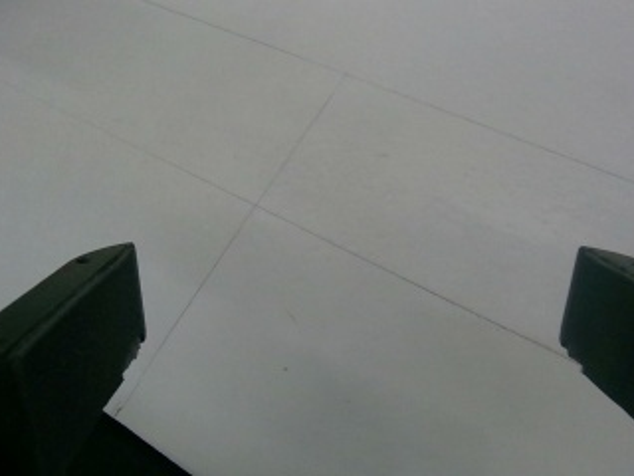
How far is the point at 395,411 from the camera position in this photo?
169 mm

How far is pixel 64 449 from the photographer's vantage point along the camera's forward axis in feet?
0.206

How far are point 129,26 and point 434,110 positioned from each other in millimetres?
192

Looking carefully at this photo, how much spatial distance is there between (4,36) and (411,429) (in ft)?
1.059

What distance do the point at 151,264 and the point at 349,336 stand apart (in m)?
0.097

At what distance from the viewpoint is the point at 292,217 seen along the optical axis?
0.205m

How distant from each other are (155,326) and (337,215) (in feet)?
0.314

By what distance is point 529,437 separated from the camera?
16.3 centimetres

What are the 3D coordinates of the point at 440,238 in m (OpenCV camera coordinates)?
(0.056, 0.000, 0.196)

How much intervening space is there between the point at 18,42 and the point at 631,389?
0.339 meters

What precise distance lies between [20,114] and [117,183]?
0.082m

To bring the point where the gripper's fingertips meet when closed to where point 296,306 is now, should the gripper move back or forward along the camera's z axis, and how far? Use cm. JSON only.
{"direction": "forward", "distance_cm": 7.5}

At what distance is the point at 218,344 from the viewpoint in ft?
0.599

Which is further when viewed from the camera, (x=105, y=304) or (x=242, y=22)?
(x=242, y=22)

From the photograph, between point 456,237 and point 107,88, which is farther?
point 107,88

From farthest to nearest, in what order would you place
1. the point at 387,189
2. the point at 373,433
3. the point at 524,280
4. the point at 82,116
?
1. the point at 82,116
2. the point at 387,189
3. the point at 524,280
4. the point at 373,433

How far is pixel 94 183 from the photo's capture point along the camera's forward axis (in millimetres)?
218

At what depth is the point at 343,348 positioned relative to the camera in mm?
179

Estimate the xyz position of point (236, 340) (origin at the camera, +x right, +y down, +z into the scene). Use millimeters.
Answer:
(-34, 43, 183)

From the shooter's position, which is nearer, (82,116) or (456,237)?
(456,237)

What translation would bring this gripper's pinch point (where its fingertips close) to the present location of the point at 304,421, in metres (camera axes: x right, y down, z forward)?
(-0.012, 0.066, 0.056)

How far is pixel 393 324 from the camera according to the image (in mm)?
182

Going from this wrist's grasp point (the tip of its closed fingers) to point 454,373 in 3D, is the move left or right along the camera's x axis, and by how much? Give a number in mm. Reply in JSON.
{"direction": "right", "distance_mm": 48}

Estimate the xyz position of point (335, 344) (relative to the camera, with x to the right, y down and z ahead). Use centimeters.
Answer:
(0.8, 4.4, 18.0)

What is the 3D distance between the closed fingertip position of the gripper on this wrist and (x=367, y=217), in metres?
0.093

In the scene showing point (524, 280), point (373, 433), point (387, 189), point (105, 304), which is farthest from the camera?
point (387, 189)

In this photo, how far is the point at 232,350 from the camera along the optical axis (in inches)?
7.14
